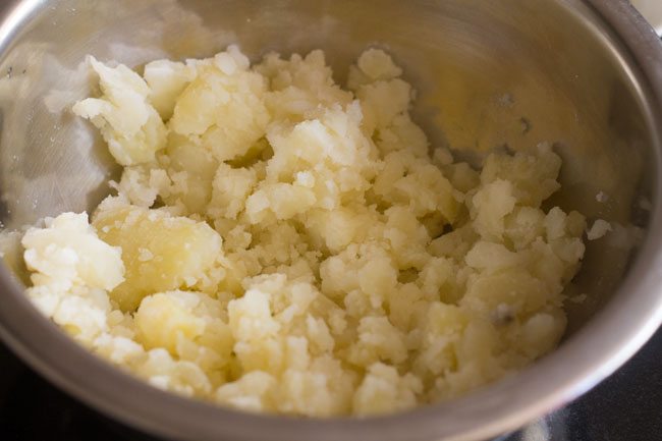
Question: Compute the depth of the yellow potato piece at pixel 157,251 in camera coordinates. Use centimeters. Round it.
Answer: approximately 34 centimetres

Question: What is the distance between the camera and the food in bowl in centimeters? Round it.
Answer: approximately 36 centimetres

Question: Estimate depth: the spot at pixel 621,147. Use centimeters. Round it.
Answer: approximately 33 centimetres

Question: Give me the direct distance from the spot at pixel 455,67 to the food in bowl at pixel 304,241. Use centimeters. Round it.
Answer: approximately 8 centimetres

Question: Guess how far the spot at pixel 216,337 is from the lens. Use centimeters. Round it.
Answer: approximately 32 centimetres

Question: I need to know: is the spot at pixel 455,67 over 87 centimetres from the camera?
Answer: nope

